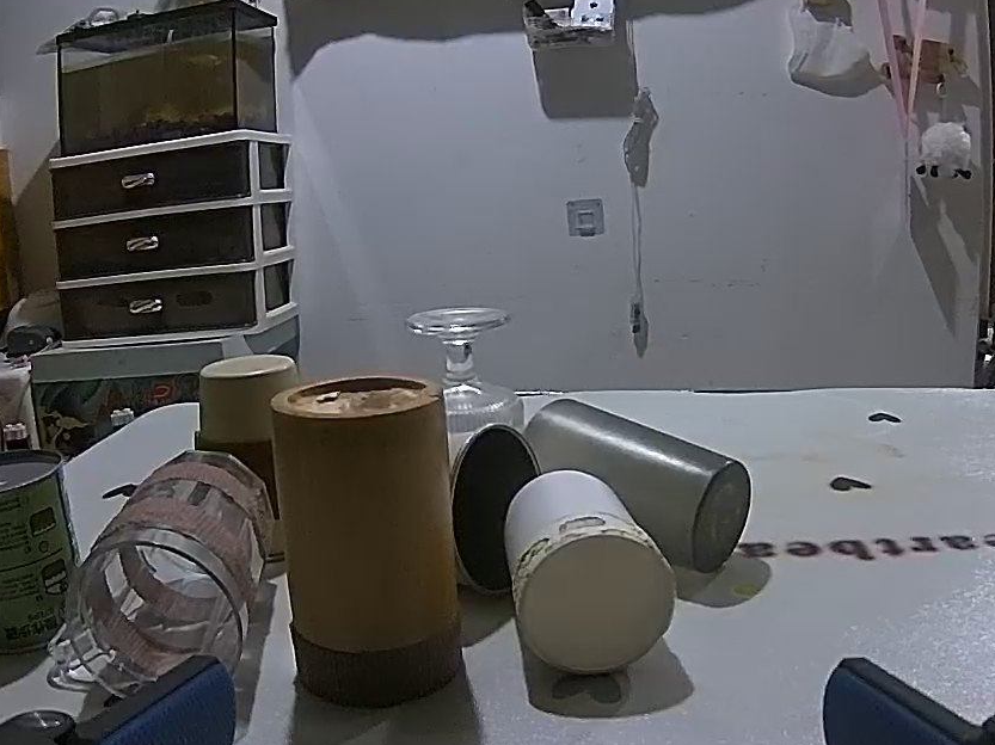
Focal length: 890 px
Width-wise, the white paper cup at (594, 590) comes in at 6.2 centimetres.
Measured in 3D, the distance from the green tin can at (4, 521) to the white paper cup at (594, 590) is 27.5 centimetres.
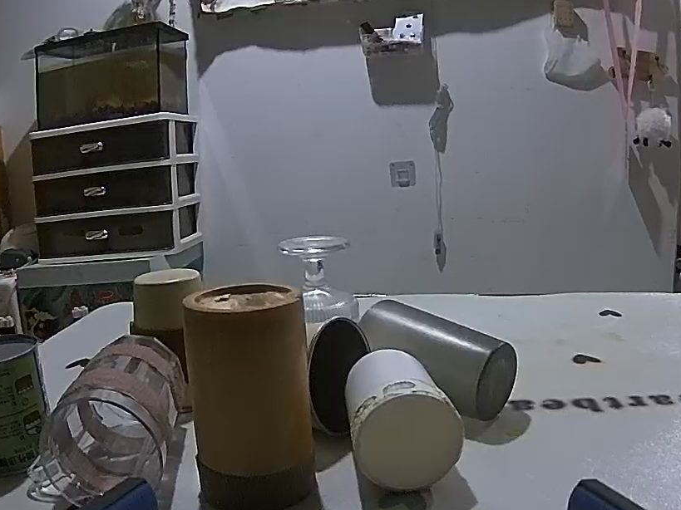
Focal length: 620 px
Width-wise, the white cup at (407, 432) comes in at 6.1 centimetres.
